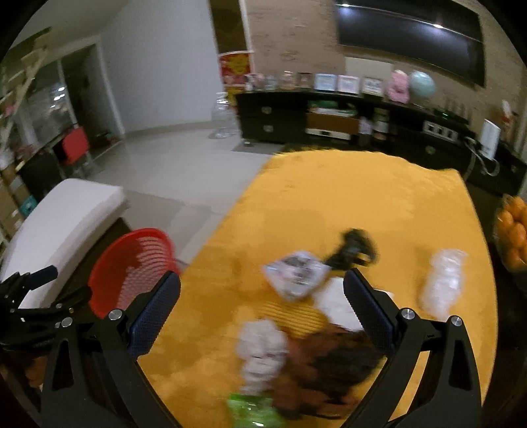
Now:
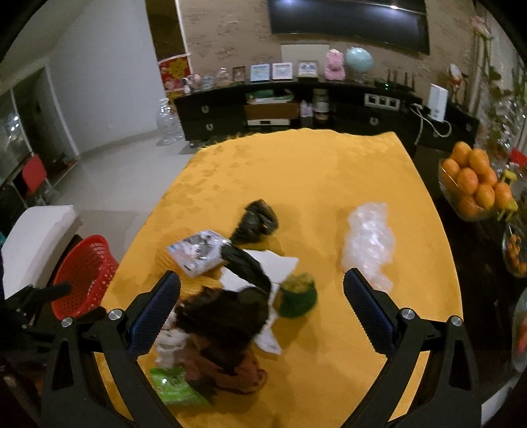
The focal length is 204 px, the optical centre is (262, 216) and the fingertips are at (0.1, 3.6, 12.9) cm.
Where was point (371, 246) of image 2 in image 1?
[450, 289]
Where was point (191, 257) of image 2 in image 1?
[289, 280]
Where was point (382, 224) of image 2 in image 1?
[460, 270]
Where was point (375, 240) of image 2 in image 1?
[454, 284]
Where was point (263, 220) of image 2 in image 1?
[363, 251]
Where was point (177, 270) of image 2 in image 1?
[267, 290]
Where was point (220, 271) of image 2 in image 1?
[313, 297]
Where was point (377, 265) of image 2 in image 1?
[450, 306]
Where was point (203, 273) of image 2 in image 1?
[301, 299]
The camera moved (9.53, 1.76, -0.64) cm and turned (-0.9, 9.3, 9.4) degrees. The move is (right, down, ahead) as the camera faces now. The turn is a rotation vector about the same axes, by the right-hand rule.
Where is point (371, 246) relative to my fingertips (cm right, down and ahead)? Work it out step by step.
Same point in image 1: (450, 289)
Lens distortion: too large to triangulate
Depth by eye ≈ 20.1 cm
Right of the camera ≈ 12.2 cm
Down from the camera ≈ 3.3 cm
From the fingertips = (right, down, depth) - fingertips = (12.2, 3.3, 20.1) - (0.1, 3.6, 12.9) = (12.1, -0.3, 7.2) cm
Between the fingers? no
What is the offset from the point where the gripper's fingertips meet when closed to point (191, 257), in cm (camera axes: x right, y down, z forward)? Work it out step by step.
Same point in image 1: (289, 280)
Lens distortion: too large to triangulate
Depth by eye ≈ 24.2 cm
Right of the camera ≈ -8.9 cm
Down from the camera ≈ 5.2 cm
From the fingertips = (right, down, depth) - fingertips = (-8.9, 5.2, 24.2) - (0.1, 3.6, 12.9) = (-9.0, 1.6, 11.3) cm
Between the fingers? no
